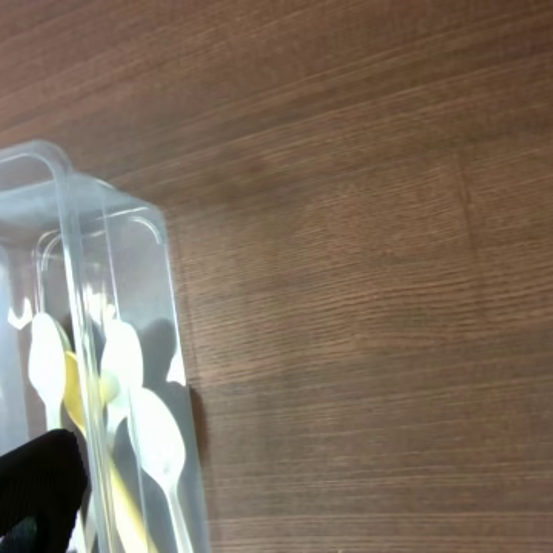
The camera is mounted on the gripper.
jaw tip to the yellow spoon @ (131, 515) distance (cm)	27.6
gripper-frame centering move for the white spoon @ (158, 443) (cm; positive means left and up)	10.2, -15.0
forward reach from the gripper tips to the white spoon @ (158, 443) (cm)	16.3
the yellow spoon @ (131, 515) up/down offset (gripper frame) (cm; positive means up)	-19.8
